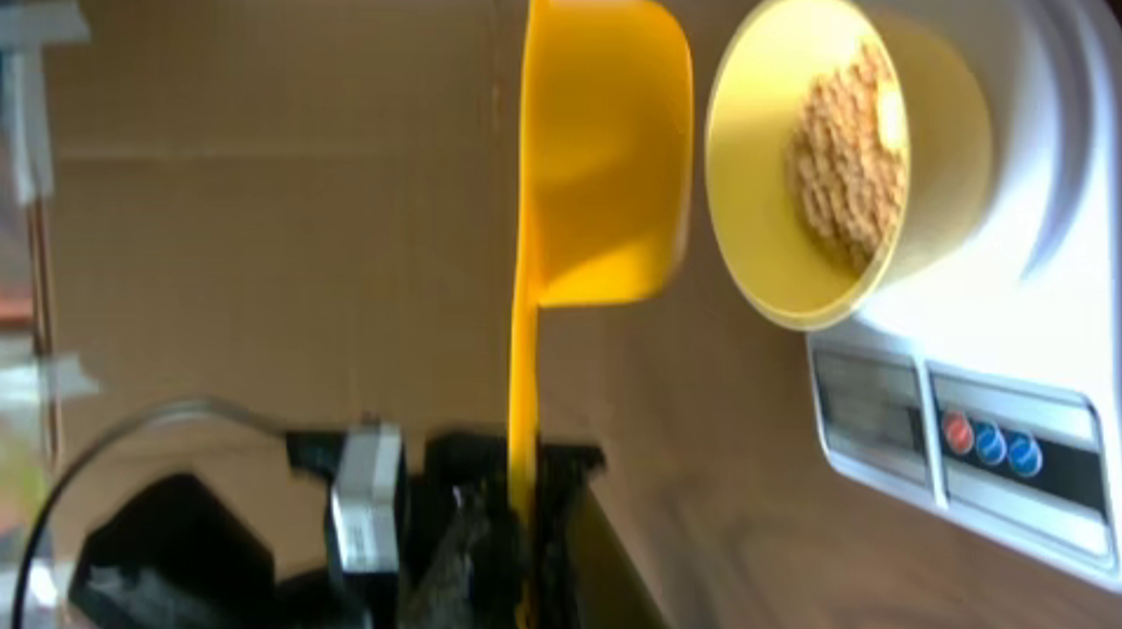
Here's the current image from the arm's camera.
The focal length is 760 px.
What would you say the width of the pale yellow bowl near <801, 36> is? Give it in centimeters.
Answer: About 11.3 centimeters, judging by the image.
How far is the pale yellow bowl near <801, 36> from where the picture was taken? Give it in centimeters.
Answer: Maybe 28.9 centimeters.
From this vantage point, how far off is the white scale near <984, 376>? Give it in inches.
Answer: Roughly 10.7 inches.
